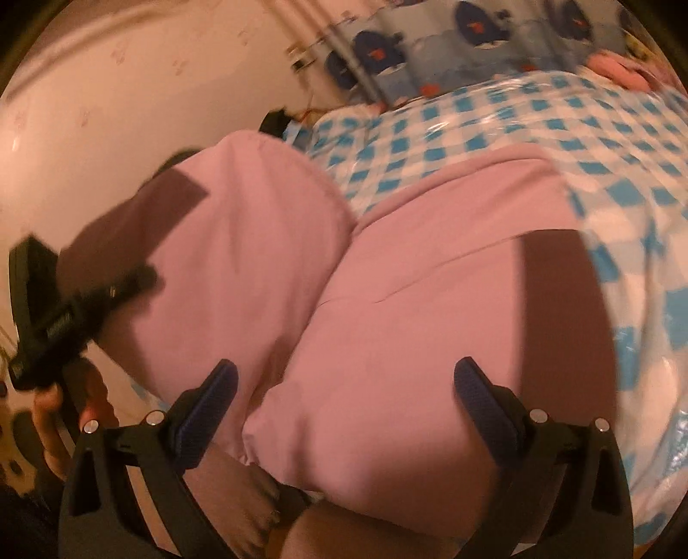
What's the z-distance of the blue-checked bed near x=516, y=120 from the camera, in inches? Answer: 17.2 in.
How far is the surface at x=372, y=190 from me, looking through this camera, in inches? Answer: 22.7 in.
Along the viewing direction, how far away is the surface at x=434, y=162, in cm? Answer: 53.0 cm.
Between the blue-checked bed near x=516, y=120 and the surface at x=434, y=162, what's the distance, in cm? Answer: 25.8 cm.
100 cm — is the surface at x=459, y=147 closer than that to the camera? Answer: Yes.
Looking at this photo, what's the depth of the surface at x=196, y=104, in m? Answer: 0.806 m.
